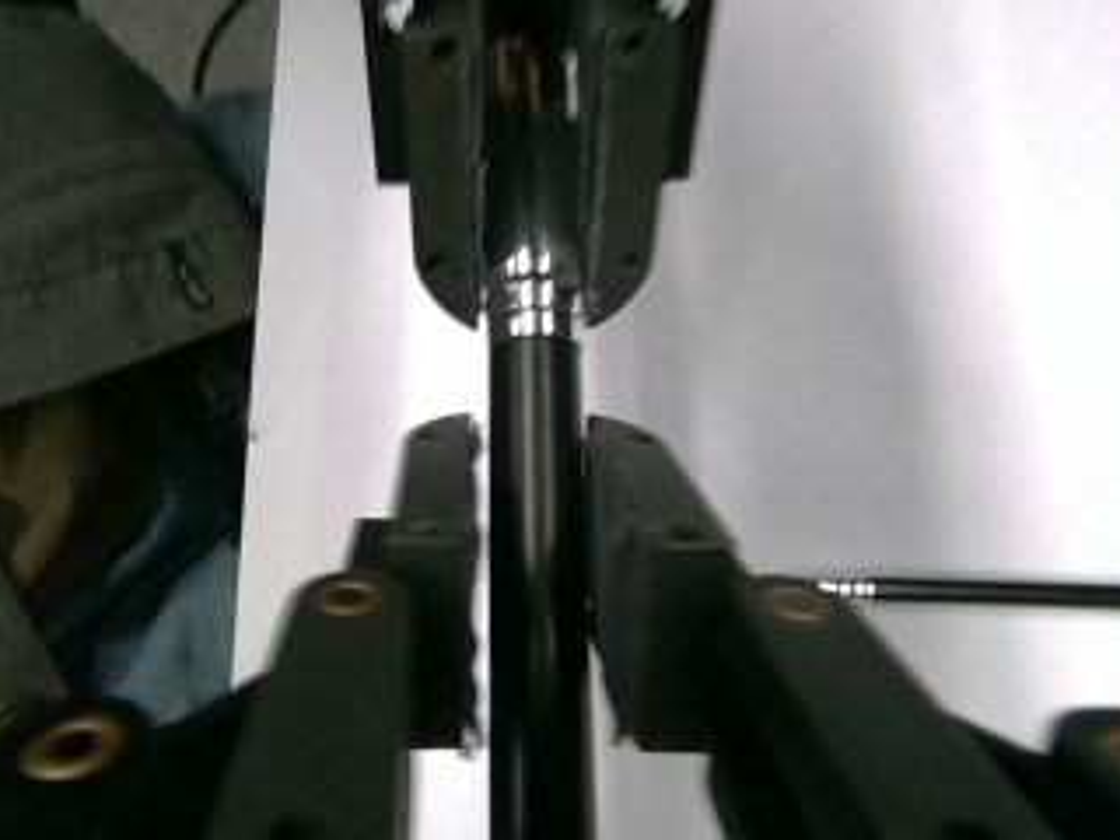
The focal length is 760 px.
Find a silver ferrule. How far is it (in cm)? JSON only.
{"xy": [530, 288], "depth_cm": 9.7}
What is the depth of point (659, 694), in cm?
7.7
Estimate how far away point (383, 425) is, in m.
0.20
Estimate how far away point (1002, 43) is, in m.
0.22
